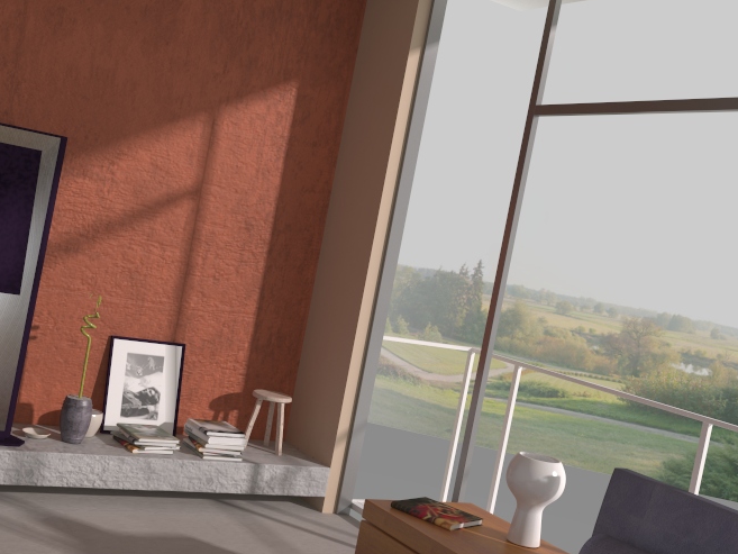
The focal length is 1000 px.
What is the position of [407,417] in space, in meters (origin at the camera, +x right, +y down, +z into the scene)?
(0.86, 3.19, 22.76)

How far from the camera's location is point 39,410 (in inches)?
214

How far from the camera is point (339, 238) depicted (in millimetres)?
6110

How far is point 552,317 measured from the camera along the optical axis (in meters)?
22.4

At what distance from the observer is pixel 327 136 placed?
6.21 metres

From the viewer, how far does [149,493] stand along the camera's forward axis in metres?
5.50

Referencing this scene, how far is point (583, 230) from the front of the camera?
22303 millimetres

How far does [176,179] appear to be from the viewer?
18.7ft

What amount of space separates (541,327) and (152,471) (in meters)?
17.9

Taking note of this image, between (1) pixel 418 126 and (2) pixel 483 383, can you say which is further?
(1) pixel 418 126

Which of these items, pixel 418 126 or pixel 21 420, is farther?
pixel 418 126

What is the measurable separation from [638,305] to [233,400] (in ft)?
57.2

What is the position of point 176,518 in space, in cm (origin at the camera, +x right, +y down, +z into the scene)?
(-101, 127, 516)

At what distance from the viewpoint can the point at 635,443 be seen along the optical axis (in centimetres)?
2222

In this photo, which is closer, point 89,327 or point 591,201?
point 89,327

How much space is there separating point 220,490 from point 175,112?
7.06 ft

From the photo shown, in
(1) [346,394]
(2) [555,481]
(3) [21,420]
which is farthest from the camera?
(1) [346,394]

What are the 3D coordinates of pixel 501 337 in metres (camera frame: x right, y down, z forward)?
(2.94, 1.36, 22.52)

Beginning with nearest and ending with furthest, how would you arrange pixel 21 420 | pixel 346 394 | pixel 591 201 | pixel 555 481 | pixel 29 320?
pixel 555 481, pixel 29 320, pixel 21 420, pixel 346 394, pixel 591 201

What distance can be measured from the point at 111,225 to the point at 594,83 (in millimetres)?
18327

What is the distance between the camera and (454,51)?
22.6 m

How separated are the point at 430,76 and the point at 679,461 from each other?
18.2 meters

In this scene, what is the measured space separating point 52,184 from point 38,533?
171 centimetres
